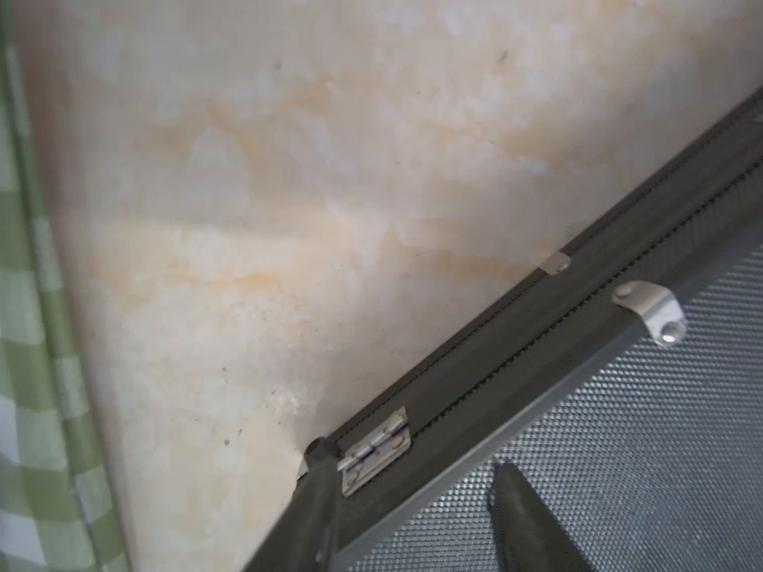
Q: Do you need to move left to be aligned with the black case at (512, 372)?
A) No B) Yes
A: A
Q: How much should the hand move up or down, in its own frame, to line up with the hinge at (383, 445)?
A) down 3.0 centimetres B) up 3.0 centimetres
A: A
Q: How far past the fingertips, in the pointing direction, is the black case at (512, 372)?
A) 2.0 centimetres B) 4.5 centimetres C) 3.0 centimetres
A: C
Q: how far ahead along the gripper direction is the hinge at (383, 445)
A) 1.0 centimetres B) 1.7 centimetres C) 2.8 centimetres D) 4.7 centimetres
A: C
